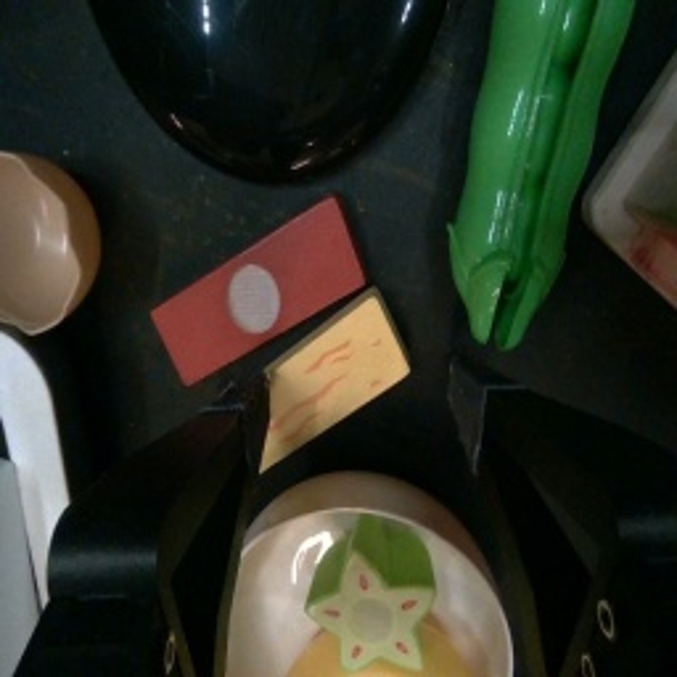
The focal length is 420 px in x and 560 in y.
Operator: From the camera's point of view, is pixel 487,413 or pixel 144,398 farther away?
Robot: pixel 144,398
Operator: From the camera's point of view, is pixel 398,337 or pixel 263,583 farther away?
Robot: pixel 263,583
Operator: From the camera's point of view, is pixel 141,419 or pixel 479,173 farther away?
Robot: pixel 141,419
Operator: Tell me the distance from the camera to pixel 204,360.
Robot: around 157mm
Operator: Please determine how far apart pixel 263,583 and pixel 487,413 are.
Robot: around 125mm
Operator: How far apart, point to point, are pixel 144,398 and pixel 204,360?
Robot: around 39mm
